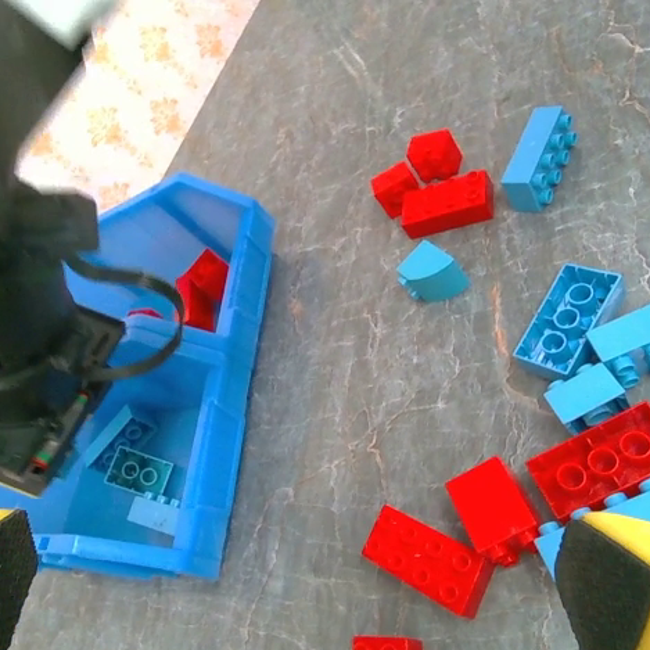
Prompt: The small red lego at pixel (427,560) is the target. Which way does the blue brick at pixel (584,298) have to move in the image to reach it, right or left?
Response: left

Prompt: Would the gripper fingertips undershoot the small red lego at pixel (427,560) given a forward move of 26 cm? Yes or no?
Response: No

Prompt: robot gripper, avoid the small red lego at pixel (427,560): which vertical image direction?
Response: up

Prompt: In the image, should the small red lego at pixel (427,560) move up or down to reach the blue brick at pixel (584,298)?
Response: up

